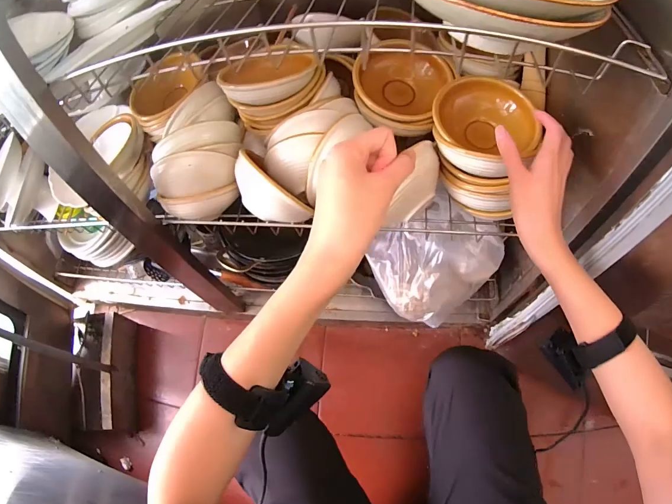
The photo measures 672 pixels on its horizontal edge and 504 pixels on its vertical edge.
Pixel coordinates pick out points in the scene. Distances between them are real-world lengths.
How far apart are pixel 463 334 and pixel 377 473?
361mm

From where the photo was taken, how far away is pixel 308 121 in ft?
1.347

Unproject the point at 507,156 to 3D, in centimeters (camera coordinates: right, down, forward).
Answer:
(15.5, -9.1, 30.3)

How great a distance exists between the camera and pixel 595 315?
259 millimetres

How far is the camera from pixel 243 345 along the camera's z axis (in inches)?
9.08

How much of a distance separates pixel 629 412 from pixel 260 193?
44.6 centimetres

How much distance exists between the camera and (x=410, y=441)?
0.687 meters

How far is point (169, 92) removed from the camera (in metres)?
0.507

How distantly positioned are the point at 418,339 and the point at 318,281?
0.597 m

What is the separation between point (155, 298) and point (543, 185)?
861 millimetres

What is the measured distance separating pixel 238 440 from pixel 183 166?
32.3 cm

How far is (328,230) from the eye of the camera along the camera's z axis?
236 mm

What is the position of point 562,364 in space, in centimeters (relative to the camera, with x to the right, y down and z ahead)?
(21.4, 10.9, 28.9)

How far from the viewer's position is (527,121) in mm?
367

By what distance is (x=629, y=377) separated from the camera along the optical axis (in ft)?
0.720

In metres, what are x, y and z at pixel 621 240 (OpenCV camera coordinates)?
(0.241, -0.012, 0.243)

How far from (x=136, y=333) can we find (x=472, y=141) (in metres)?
0.909

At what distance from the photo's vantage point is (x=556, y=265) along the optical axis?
27.9 centimetres
